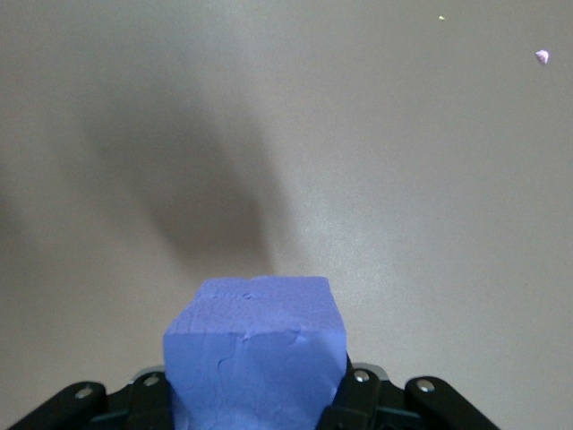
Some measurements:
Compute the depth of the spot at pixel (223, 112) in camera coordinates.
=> Its depth is about 25.5 centimeters.
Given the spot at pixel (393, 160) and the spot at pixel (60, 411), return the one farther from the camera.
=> The spot at pixel (393, 160).
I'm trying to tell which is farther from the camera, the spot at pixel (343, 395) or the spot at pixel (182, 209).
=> The spot at pixel (182, 209) sits farther back.
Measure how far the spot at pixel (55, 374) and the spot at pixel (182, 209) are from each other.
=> About 16.7 centimeters, straight-line.
